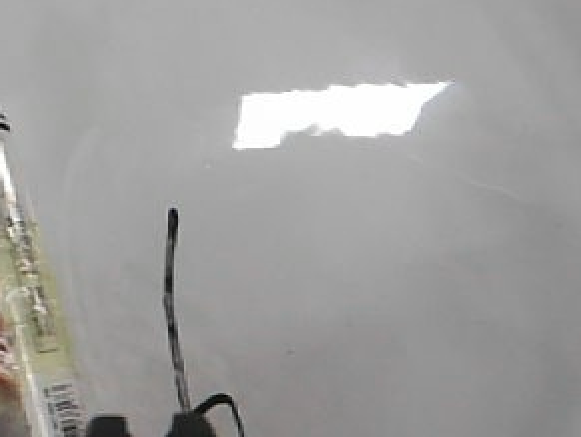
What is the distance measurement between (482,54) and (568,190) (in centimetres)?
7.6

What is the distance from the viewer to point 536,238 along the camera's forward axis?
44.8cm

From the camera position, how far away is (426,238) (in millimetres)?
394

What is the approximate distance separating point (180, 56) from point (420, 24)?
0.157m

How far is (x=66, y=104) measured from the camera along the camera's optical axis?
0.984 ft

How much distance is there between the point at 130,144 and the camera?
311 mm

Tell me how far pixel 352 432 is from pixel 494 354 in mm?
92

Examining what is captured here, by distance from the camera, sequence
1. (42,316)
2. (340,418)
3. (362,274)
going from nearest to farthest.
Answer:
(42,316)
(340,418)
(362,274)

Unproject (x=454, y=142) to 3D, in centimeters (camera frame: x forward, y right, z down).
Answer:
(43.7, 6.9, -3.3)

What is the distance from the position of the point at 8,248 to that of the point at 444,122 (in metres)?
0.243

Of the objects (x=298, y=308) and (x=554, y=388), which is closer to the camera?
(x=298, y=308)

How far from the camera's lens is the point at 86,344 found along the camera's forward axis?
0.271 m

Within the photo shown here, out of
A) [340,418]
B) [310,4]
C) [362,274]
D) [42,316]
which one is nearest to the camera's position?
[42,316]

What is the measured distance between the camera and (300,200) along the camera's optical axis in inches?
13.97

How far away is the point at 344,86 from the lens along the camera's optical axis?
40.2 centimetres

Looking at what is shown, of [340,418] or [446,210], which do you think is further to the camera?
[446,210]

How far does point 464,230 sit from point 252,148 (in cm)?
10.9

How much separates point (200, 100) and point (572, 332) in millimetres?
199

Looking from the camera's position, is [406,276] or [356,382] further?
[406,276]

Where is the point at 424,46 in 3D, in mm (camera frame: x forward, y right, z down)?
(456, 59, -77)

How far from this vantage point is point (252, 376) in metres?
0.307

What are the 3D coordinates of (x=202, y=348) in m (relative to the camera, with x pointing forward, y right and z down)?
(0.298, -0.027, 0.039)

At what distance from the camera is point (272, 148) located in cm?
35.6
